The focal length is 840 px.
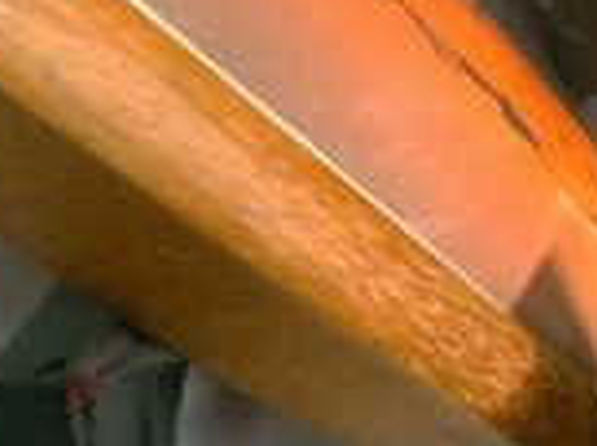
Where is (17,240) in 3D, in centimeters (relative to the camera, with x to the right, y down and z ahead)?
(-2.4, 0.2, 7.4)

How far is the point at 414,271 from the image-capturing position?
8.0 cm

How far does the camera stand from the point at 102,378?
7.0 centimetres

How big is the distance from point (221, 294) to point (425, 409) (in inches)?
0.93

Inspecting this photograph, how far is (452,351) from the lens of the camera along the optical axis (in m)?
0.08

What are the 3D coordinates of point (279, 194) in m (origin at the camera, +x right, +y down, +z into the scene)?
(-0.002, -0.002, 0.072)

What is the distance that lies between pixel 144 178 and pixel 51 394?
0.74 inches

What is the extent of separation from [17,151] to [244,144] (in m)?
0.02

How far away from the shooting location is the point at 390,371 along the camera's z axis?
0.08 metres

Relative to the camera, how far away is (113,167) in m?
0.07

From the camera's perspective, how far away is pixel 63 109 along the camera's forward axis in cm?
6.3

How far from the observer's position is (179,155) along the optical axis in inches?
2.64

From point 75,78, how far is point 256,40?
0.03 m

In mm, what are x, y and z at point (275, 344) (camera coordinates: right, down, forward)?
(-2, 11, 77)

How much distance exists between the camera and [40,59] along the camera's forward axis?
6.2 centimetres

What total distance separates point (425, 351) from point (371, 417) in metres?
0.01

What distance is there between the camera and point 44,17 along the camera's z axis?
0.207ft
